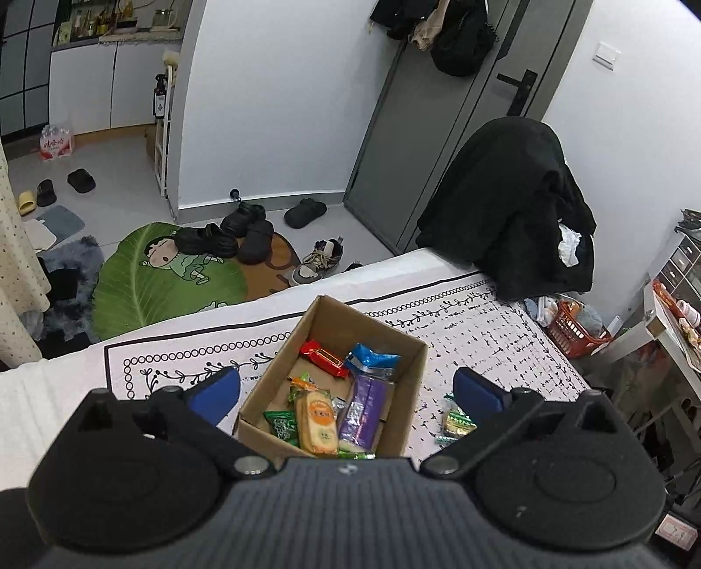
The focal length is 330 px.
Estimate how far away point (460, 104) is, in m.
1.100
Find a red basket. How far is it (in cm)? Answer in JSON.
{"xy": [574, 328], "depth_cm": 60.8}
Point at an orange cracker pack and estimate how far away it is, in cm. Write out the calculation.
Pixel: (316, 421)
Endpoints: (296, 426), (336, 421)
Span in pixels = √((336 - 296)² + (426 - 421)²) = 40 px
Actual span ≈ 4.2 cm
Depth = focal length × actual span / span in pixels = 330 × 4.2 / 40 = 34.6 cm
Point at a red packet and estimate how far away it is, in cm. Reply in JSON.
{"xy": [323, 358], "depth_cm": 42.4}
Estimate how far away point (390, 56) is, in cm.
123.0
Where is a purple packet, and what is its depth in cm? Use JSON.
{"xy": [362, 407], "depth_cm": 36.9}
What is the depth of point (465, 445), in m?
0.067
